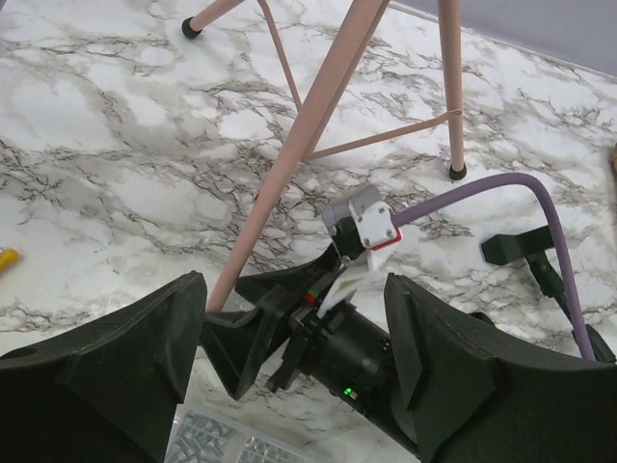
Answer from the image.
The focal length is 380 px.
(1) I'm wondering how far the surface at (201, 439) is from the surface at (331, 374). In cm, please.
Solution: They're about 14.4 cm apart.
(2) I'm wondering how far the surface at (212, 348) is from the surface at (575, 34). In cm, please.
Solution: They're about 67.6 cm apart.
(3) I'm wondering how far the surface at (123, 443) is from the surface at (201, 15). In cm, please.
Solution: They're about 42.2 cm apart.
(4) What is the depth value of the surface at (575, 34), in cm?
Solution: Depth: 56.6 cm.
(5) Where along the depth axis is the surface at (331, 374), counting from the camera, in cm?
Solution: It's 24.6 cm away.
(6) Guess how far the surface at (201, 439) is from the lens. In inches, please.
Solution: Estimated at 12.2 in.
